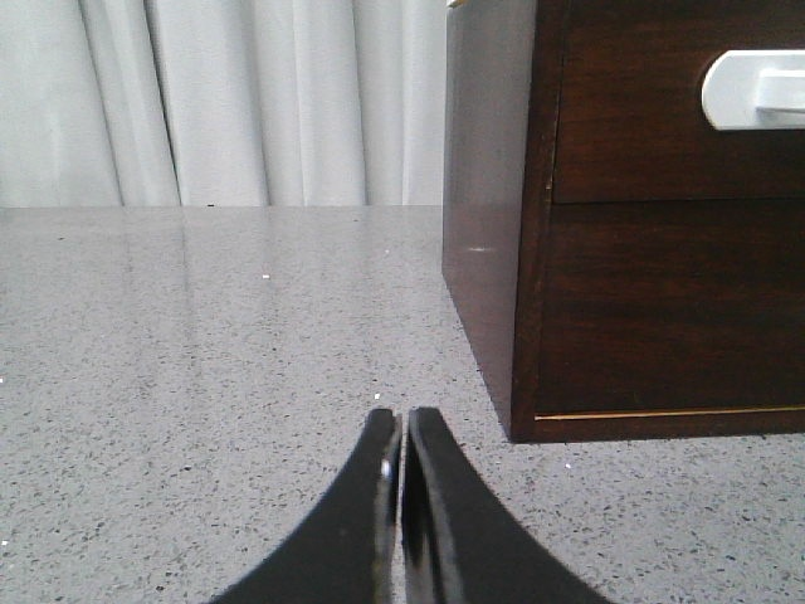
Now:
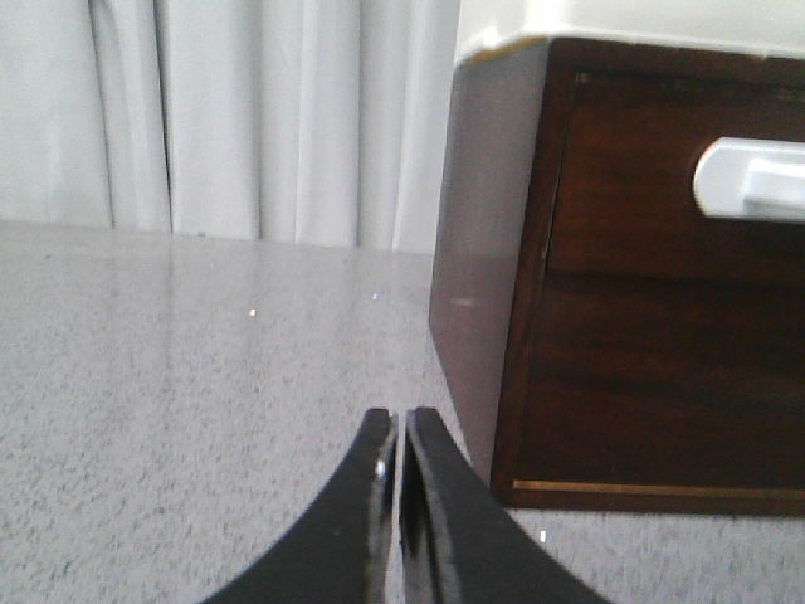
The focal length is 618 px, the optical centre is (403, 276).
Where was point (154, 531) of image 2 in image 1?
[181, 489]
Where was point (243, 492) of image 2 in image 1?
[267, 447]
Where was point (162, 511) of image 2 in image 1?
[189, 470]
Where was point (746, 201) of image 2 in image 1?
[759, 111]
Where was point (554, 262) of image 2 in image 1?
[560, 192]
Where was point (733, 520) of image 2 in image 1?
[763, 438]
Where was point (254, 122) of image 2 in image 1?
[251, 86]
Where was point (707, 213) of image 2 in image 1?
[718, 127]
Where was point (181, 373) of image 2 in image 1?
[199, 339]
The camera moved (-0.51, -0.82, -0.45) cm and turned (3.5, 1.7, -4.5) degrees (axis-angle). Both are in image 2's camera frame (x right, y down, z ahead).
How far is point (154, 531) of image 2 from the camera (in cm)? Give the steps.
Match in image 1: (181, 489)
Lens distortion: small
With the camera's turn undone = (181, 489) rotated by (-3.5, -1.7, 4.5) degrees = (137, 515)
Shift in x = 137 - 154 = -17 px
Pixels from centre = 137 - 403 = -266 px
Depth = (focal length · move right - pixels from centre · move ahead) / shift = (618 · (-0.51) - (-266) · (-0.45)) / (-17) = (-315.18 - 119.7) / (-17) = -434.88 / (-17) = 25.6 cm
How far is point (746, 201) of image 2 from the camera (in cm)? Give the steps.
Match in image 1: (759, 111)
Lens distortion: small
With the camera's turn undone = (759, 111) rotated by (-3.5, -1.7, 4.5) degrees = (741, 180)
Shift in y = 180 - 201 = -21 px
Pixels from centre = 180 - 276 = -96 px
Depth = (focal length · move down - pixels from centre · move ahead) / shift = (618 · (-0.82) - (-96) · (-0.45)) / (-21) = (-506.76 - 43.2) / (-21) = -549.96 / (-21) = 26.2 cm
